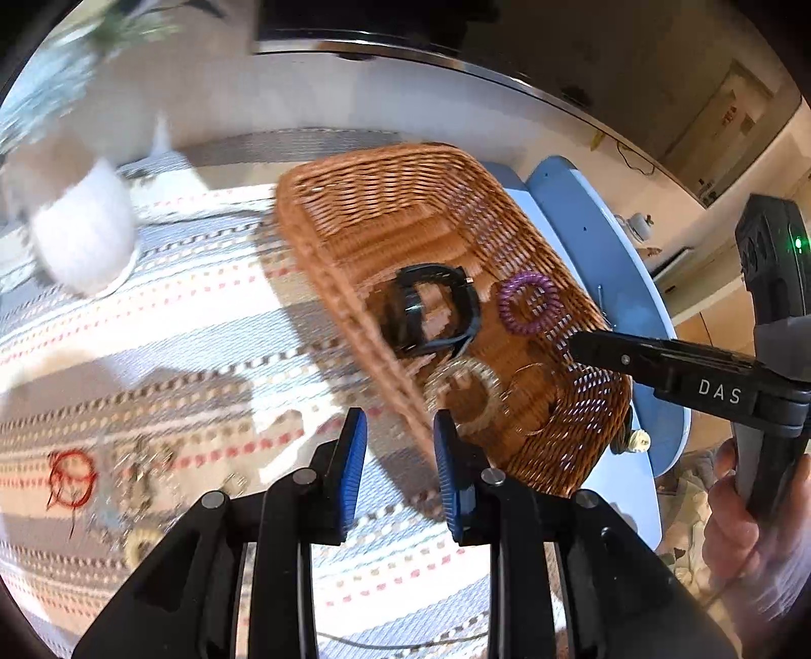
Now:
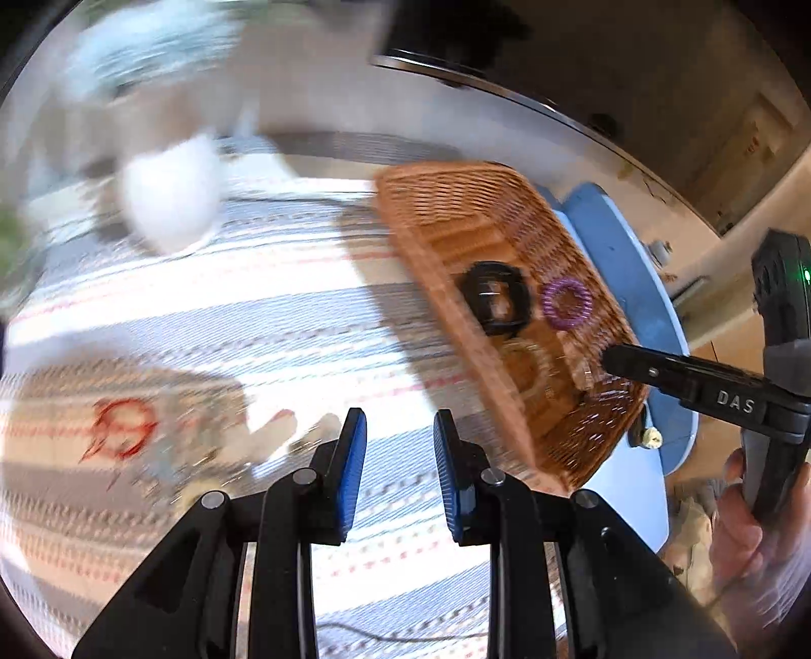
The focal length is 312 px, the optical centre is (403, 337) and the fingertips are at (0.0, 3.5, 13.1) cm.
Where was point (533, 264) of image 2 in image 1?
[487, 258]
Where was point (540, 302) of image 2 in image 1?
[496, 303]
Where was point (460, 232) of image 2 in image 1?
[396, 228]
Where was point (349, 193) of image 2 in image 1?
[268, 200]
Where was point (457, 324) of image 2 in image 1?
[371, 354]
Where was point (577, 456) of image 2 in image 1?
[548, 482]
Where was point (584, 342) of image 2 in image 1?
[551, 346]
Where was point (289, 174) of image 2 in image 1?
[205, 188]
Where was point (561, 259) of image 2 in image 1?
[521, 249]
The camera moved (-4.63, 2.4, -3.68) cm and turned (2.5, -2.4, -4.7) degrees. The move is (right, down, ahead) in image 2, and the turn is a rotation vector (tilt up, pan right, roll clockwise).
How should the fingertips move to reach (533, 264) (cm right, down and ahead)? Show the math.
Same point in image 1: (487, 258)
Lens distortion: too large to triangulate
Estimated depth ≈ 31.0 cm
Right of the camera ≈ 14.0 cm
Down from the camera ≈ -7.8 cm
From the fingertips = (right, down, depth) − fingertips = (14.0, -7.8, 31.0) − (0.0, 3.5, 13.1) = (14.0, -11.3, 17.9) cm
Between the fingers? no
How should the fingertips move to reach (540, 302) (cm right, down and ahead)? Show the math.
Same point in image 1: (496, 303)
Lens distortion: too large to triangulate
Estimated depth ≈ 29.4 cm
Right of the camera ≈ 13.8 cm
Down from the camera ≈ -3.5 cm
From the fingertips = (right, down, depth) − fingertips = (13.8, -3.5, 29.4) − (0.0, 3.5, 13.1) = (13.8, -7.0, 16.3) cm
Between the fingers? no
